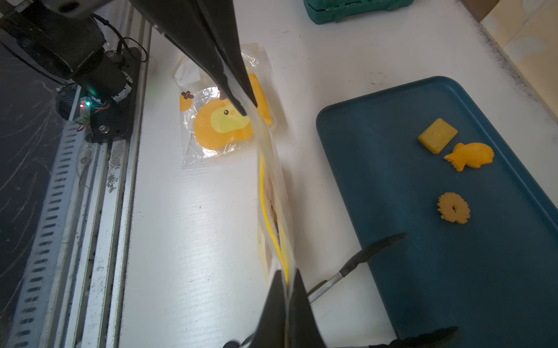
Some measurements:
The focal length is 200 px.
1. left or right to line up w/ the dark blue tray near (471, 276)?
right
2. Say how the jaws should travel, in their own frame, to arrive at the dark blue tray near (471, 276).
right by 23.4 cm / down by 13.2 cm / forward by 10.3 cm
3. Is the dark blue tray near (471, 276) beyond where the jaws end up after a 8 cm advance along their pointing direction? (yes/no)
yes
